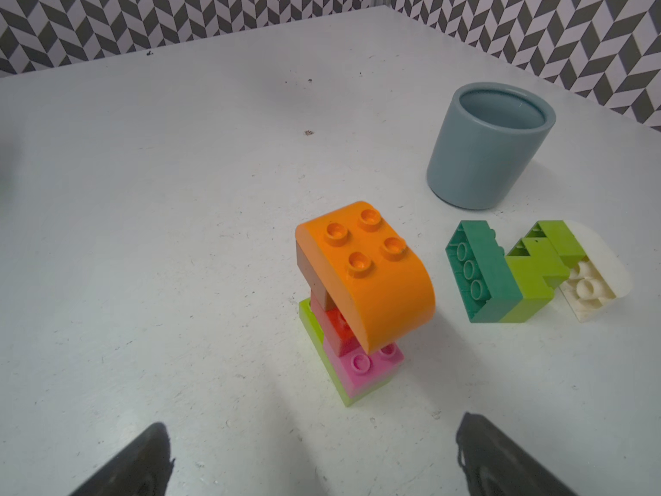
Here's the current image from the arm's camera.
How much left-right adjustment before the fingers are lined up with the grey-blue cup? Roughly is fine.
0.13m to the right.
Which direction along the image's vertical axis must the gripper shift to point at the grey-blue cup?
Up.
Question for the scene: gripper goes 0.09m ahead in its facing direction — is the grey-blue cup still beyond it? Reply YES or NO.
YES.
